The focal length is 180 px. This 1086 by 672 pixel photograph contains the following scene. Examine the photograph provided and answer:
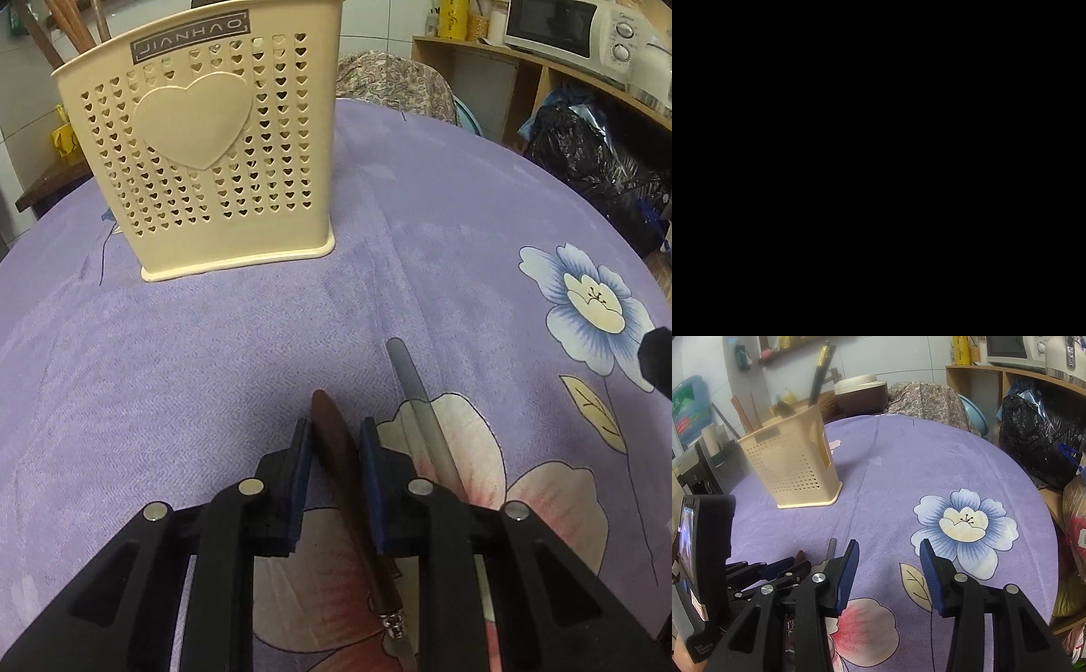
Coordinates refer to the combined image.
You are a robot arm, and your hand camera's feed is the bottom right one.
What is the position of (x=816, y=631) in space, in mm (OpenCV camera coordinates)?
(-23, 44, 48)

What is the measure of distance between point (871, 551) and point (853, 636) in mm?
103

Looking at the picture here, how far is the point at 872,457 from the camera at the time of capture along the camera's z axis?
0.38 metres

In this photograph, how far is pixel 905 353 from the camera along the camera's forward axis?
0.86 m

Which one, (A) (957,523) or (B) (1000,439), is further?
(B) (1000,439)

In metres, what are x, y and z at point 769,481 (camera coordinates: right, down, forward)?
(-0.191, -0.038, 0.268)

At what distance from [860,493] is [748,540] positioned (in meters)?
0.23

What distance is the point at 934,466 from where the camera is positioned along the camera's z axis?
31.0 cm

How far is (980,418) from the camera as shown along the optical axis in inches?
32.52

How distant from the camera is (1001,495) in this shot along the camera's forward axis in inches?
8.83

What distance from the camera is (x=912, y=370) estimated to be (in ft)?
3.10

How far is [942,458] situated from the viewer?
1.061 feet

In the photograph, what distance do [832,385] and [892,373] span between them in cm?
40.9

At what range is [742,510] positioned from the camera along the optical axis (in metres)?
0.34

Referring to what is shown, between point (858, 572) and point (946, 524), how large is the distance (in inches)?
4.75

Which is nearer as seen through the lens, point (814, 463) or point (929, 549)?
point (929, 549)

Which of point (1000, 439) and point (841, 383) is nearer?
point (1000, 439)
